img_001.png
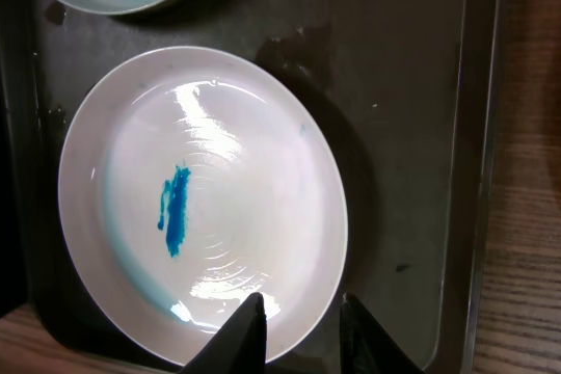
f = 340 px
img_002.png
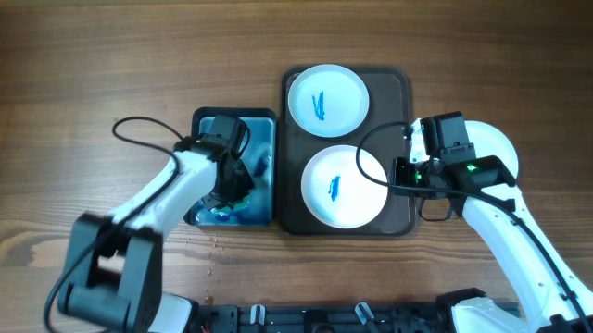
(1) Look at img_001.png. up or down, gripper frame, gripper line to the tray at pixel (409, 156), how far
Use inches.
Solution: 0.6 inches up
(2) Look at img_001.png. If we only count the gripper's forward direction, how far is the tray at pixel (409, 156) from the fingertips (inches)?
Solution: About 3.5 inches
